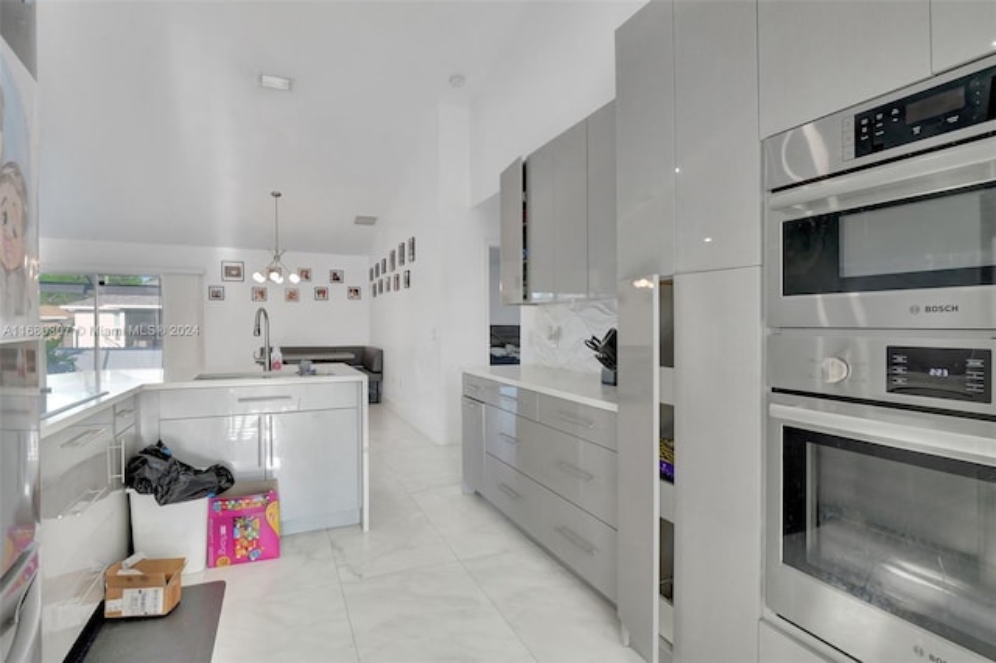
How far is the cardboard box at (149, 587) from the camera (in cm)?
183.9
